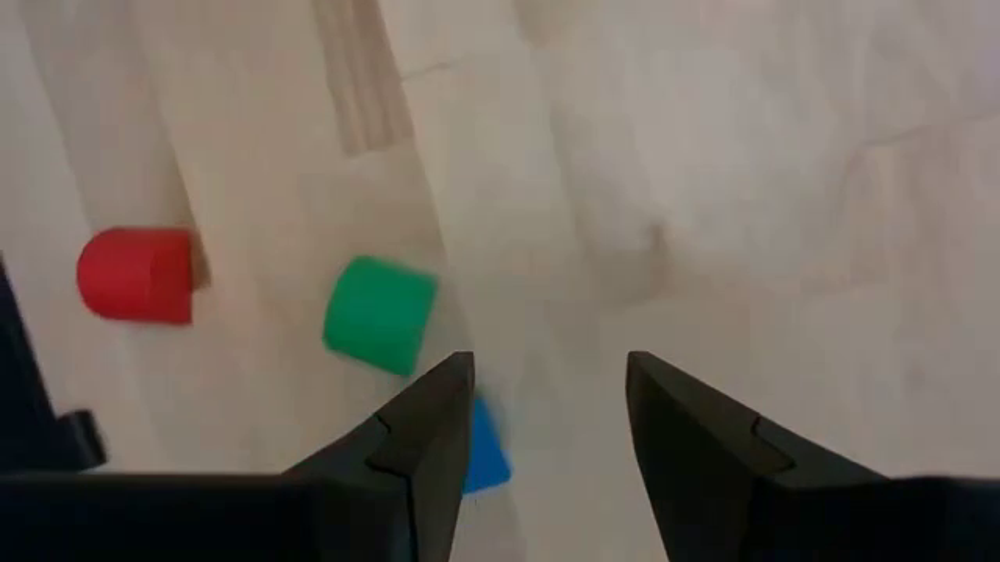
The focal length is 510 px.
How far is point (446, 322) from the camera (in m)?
0.182
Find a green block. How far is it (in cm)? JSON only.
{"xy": [383, 294], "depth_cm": 16.8}
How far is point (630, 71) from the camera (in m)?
0.164
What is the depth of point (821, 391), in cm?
16.6
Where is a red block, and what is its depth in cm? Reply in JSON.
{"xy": [133, 264], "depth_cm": 17.7}
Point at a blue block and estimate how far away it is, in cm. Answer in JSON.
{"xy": [488, 475], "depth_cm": 16.3}
